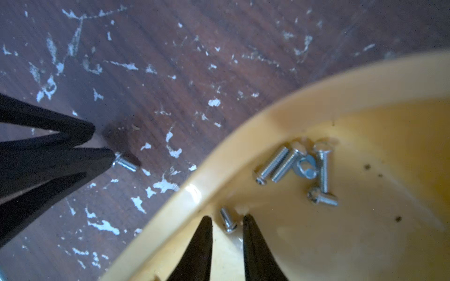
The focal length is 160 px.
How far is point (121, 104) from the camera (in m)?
0.115
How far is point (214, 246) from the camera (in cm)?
10.4
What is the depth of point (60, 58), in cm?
12.6
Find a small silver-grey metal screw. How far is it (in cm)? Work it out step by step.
Pixel: (264, 172)
Edges: (256, 181), (282, 146)
Size in the image = √((282 − 256)² + (181 − 146)²) = 44 px
True size ≈ 2.3 cm
Distance = focal length × true size / size in the image = 160 × 2.3 / 44 = 8.4 cm
